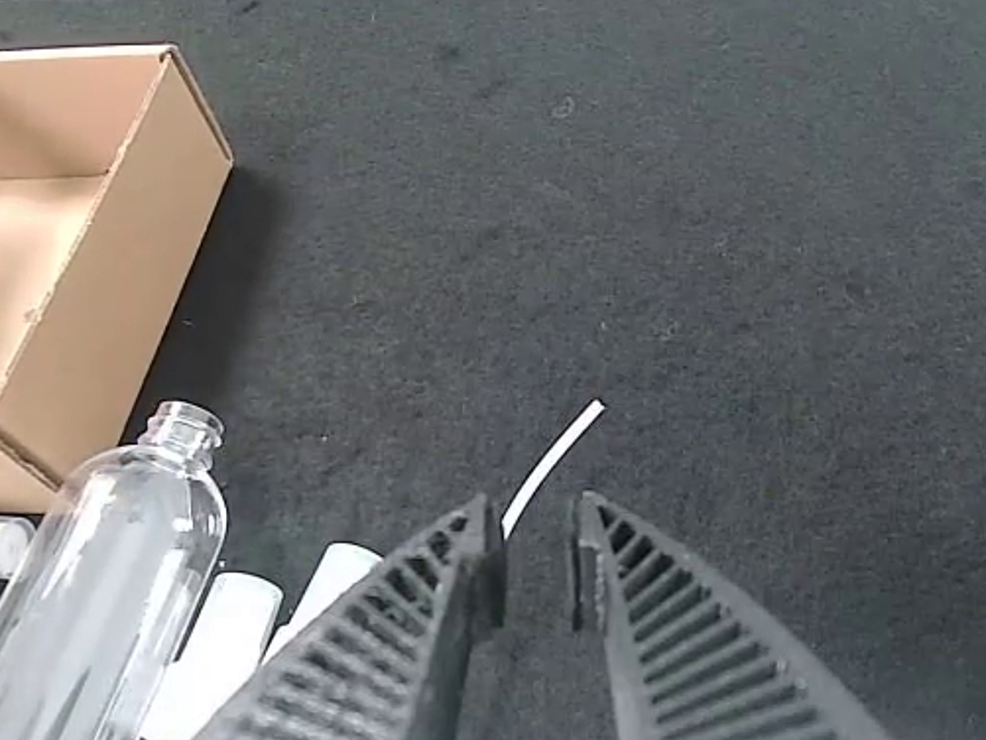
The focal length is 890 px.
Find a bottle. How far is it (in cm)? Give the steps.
Pixel: (79, 640)
Endpoints: (6, 591), (169, 660)
Apparent span = √((169 − 6)² + (660 − 591)²) = 177 px
Physical span ≈ 4.0 cm
Distance = focal length × physical span / apparent span = 890 × 4.0 / 177 = 20.1 cm
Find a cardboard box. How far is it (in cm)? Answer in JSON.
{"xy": [48, 306], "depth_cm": 22.1}
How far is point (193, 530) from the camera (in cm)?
22.1
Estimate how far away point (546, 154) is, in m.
0.300
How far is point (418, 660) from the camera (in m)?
0.101
